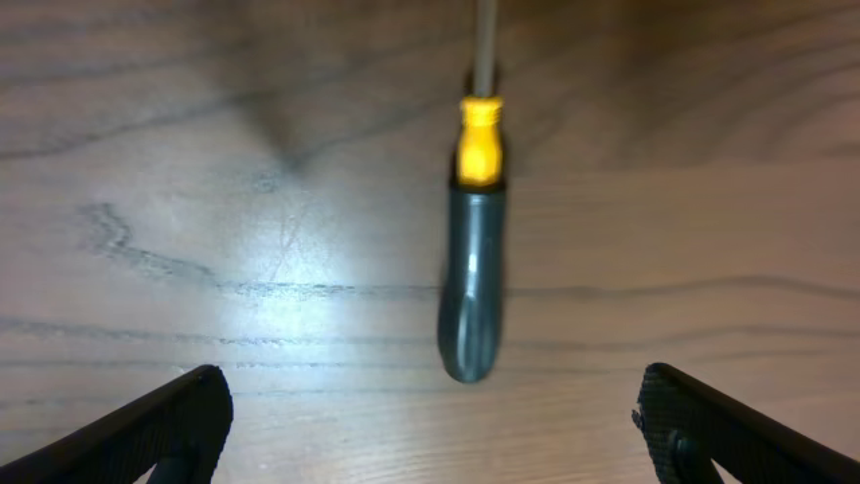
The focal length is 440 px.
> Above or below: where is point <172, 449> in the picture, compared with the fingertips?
Below
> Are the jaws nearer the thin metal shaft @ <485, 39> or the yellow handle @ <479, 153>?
The yellow handle
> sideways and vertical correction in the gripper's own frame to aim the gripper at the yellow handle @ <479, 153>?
Right by 14 mm and up by 43 mm
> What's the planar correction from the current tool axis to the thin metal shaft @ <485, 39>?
Right by 16 mm and up by 72 mm
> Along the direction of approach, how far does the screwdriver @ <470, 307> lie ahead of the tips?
46 mm
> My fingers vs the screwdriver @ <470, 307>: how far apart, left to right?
Right by 14 mm
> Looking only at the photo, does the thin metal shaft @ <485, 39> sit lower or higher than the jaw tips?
Higher
